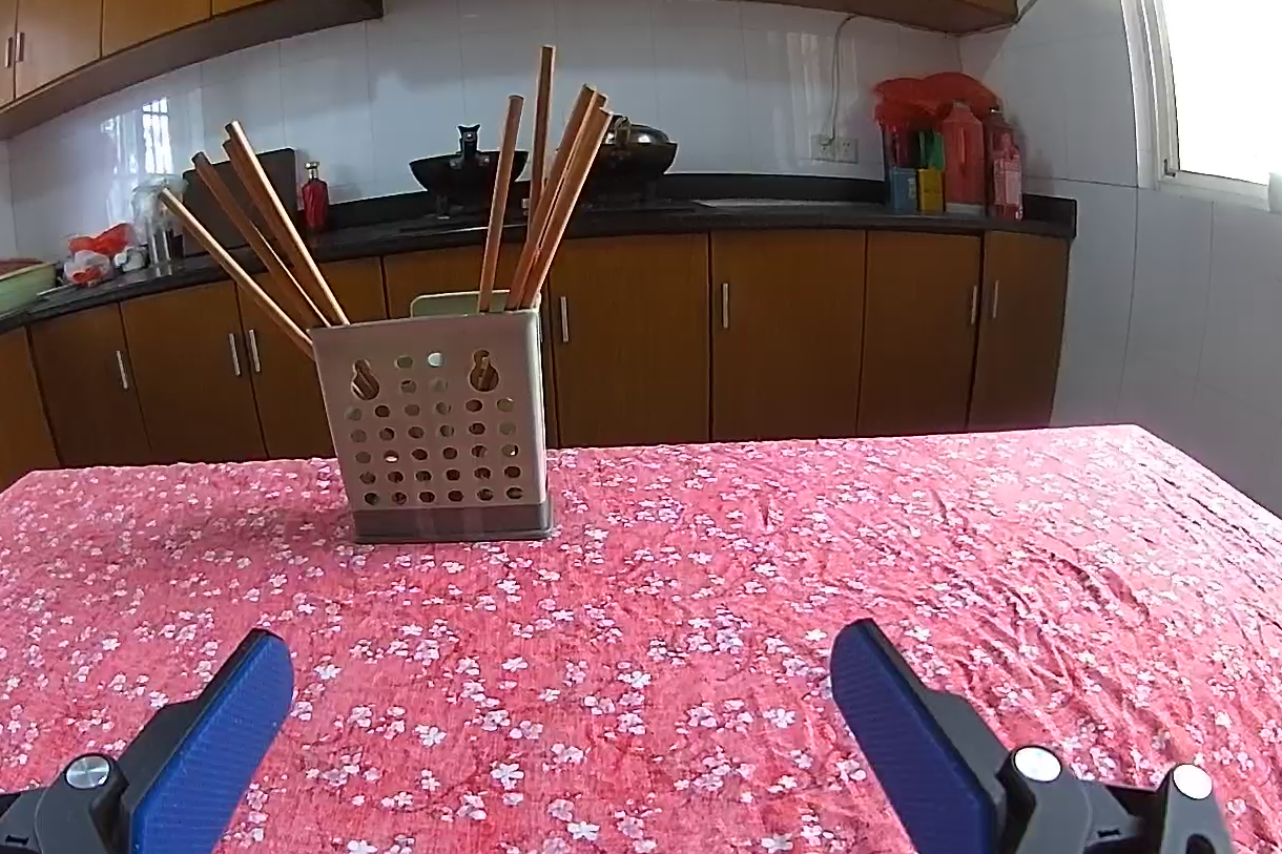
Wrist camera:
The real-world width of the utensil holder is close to 130 mm.
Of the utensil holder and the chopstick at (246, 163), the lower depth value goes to the chopstick.
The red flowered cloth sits 202 mm from the camera.
